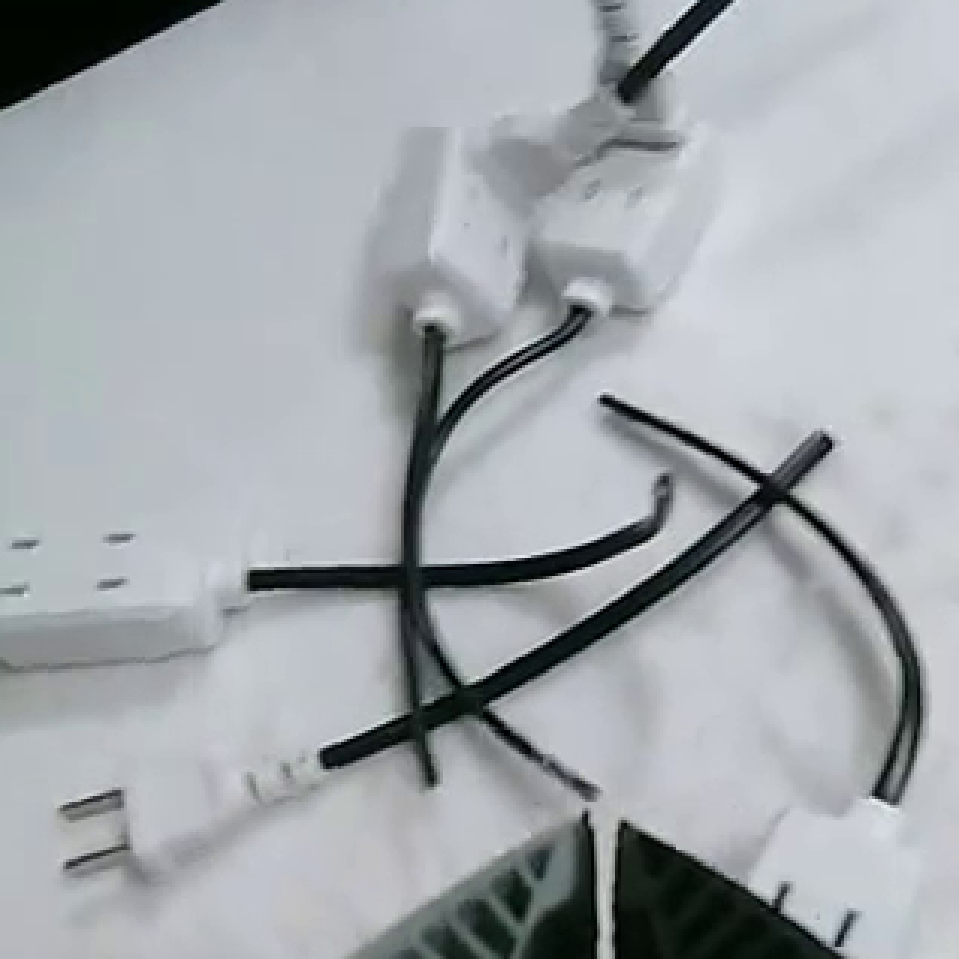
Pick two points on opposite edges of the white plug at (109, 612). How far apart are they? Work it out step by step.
Real span ≈ 2.8 cm
Edge pixels: (104, 532), (113, 662)
Apparent span = √((113 - 104)² + (662 - 532)²) = 130 px
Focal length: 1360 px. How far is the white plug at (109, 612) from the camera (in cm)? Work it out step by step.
Depth = focal length × real span / apparent span = 1360 × 2.8 / 130 = 29.3 cm
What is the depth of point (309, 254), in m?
0.359
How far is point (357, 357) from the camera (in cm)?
33.7
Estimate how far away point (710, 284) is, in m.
0.325
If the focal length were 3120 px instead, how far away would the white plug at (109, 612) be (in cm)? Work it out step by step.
Depth = focal length × real span / apparent span = 3120 × 2.8 / 130 = 67.2 cm
